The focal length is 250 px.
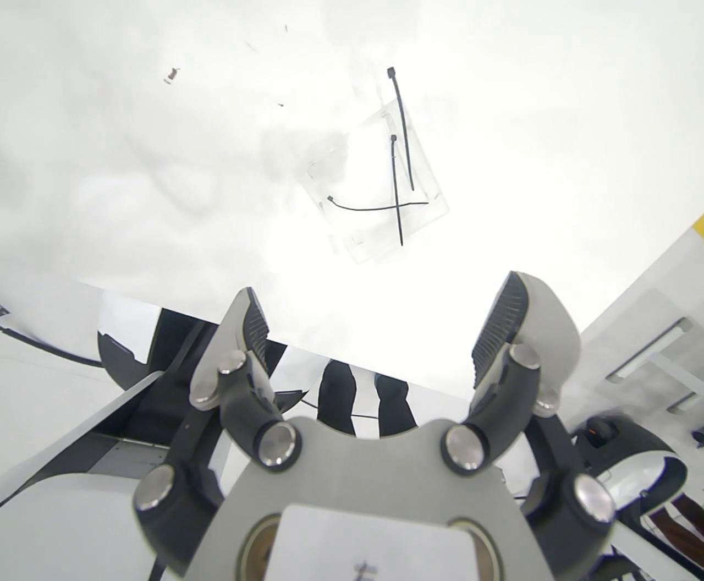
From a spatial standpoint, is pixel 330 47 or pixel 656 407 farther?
pixel 656 407

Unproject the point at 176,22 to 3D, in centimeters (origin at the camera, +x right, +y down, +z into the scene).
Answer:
(-13.7, -17.3, 16.9)

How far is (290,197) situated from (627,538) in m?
2.524

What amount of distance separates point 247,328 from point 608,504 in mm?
116

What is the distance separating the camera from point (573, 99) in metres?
0.214

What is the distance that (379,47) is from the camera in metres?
0.187

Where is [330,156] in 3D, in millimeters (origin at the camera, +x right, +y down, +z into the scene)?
(-38, -102, 216)

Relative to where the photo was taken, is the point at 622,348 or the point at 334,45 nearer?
the point at 334,45

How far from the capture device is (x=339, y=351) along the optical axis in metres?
0.315

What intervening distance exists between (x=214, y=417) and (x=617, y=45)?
1.188 feet

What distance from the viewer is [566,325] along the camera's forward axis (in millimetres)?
80

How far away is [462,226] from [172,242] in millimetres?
287

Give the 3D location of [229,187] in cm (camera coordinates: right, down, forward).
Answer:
(-12.9, -7.6, 21.8)

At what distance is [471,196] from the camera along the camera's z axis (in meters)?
0.244

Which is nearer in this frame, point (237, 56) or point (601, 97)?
point (237, 56)

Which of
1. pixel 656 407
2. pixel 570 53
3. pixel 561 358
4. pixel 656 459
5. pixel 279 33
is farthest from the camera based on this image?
pixel 656 407

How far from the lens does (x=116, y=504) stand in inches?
10.28

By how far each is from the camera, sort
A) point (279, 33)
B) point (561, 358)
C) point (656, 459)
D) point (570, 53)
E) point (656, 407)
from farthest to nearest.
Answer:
point (656, 407)
point (656, 459)
point (570, 53)
point (279, 33)
point (561, 358)

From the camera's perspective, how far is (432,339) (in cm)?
32.3

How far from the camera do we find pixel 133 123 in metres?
0.191

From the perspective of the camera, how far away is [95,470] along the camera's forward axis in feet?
1.388

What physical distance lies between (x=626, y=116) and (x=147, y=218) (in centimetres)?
44.7

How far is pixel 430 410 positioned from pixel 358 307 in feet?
4.914
